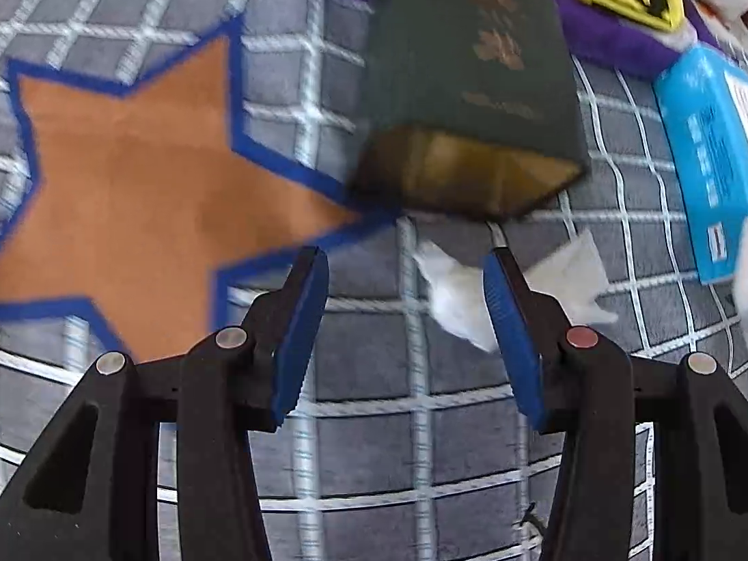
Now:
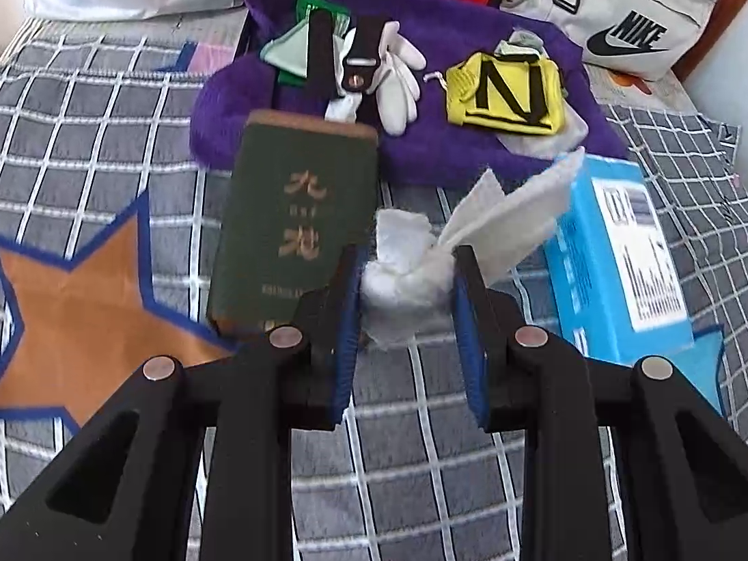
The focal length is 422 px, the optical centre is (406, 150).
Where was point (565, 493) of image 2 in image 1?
on the gripper
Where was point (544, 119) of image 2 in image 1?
[664, 14]
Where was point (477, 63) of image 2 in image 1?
out of view
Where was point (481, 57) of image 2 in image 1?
out of view
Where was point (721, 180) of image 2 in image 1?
out of view
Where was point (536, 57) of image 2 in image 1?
out of view
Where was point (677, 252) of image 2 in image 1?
out of view
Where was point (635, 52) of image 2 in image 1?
out of view
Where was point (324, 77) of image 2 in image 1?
out of view
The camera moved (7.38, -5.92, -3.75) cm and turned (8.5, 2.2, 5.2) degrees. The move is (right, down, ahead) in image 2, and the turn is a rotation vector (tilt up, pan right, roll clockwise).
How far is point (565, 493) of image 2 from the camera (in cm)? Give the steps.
Match in image 1: it moves with the camera, so can't triangulate
Depth by eye ≈ 4.0 cm
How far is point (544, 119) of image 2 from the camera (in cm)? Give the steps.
Match in image 1: (664, 14)
Lens distortion: too large to triangulate
Depth by eye ≈ 34.6 cm
